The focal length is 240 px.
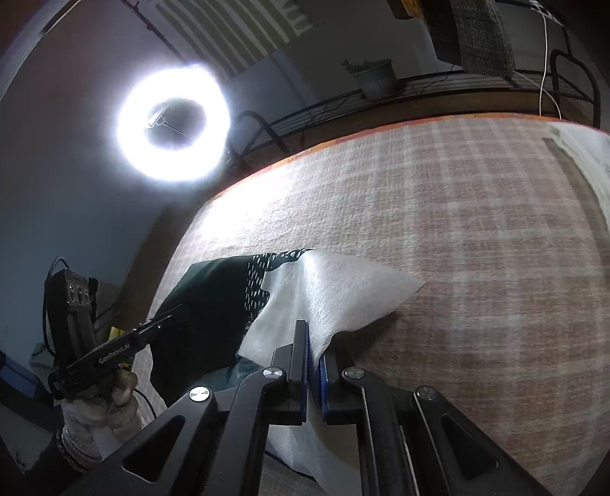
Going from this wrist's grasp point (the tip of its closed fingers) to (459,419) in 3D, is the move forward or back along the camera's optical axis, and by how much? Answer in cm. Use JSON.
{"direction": "back", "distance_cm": 7.9}

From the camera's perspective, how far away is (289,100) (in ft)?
3.842

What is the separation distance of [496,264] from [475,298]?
3.9 cm

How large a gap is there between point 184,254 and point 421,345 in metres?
0.532

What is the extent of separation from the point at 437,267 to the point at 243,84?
59.54 inches

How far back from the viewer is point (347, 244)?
25.5 cm

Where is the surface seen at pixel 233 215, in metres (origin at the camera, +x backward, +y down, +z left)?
(-0.448, -0.095, 0.149)

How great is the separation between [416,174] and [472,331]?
18.9 cm

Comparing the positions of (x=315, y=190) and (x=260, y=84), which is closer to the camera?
(x=315, y=190)

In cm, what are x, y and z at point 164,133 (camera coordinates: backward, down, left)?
(-40.6, -29.8, 33.0)

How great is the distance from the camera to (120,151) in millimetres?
383

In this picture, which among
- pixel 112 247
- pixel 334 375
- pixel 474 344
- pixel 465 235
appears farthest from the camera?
pixel 112 247

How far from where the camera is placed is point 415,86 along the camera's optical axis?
0.554 meters

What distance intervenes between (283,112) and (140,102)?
1115mm

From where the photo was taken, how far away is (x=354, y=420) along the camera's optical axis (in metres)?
0.066

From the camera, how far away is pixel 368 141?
322 mm

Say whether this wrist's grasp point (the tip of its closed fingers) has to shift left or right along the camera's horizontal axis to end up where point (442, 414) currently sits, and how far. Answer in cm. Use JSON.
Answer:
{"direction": "right", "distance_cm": 4.1}

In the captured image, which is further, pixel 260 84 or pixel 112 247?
pixel 112 247

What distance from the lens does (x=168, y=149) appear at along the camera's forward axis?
0.441 m

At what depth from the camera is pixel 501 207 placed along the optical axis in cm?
17.2

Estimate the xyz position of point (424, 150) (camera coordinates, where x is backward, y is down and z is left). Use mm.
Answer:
(-257, -149, -154)

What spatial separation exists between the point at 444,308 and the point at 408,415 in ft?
0.451

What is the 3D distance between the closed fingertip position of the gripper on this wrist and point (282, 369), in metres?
0.049

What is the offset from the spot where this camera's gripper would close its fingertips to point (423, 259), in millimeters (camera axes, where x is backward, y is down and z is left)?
(-71, -40, -107)

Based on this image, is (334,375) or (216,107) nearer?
(334,375)

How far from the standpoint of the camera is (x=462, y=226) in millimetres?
191

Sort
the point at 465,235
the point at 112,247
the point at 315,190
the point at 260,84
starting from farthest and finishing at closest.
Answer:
the point at 112,247 > the point at 260,84 > the point at 315,190 > the point at 465,235
